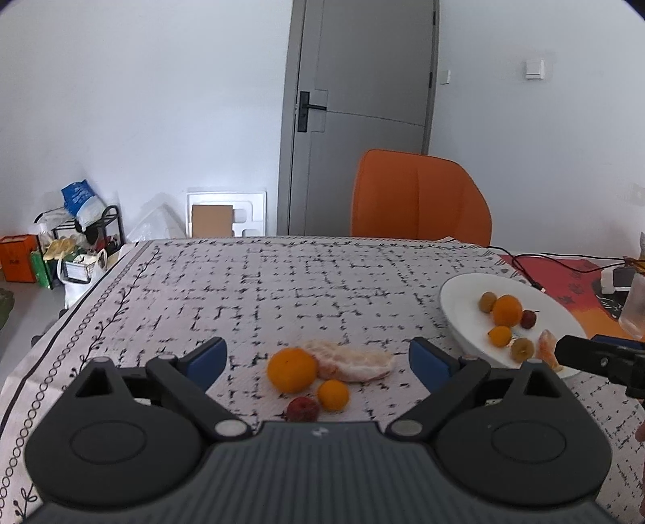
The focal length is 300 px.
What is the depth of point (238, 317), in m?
0.308
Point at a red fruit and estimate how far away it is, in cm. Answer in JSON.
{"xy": [301, 410], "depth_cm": 19.7}
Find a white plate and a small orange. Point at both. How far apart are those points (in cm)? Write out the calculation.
White plate: at (556, 317), depth ≈ 30.2 cm
Small orange: at (292, 370), depth ≈ 22.0 cm
Gap across the image ≈ 33.4 cm
Depth gap = 30.2 - 22.0 = 8.2 cm
Straight-line distance = sqrt(gap across the image^2 + depth gap^2) = sqrt(33.4^2 + 8.2^2) = 34.4 cm
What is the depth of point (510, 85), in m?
0.893
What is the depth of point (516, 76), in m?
0.846
